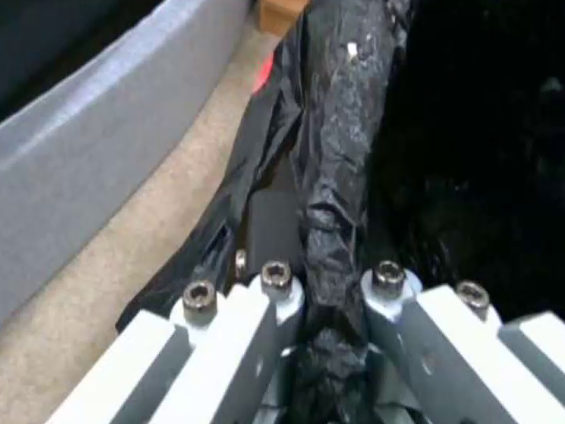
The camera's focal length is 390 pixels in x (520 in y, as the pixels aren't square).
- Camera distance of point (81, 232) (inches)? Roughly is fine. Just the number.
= 22
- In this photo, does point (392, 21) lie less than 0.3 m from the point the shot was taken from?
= Yes.
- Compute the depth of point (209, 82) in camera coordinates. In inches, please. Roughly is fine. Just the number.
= 29
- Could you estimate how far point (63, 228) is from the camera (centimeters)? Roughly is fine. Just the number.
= 52
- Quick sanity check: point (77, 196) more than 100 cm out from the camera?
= No.
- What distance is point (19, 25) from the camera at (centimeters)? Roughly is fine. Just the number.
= 40
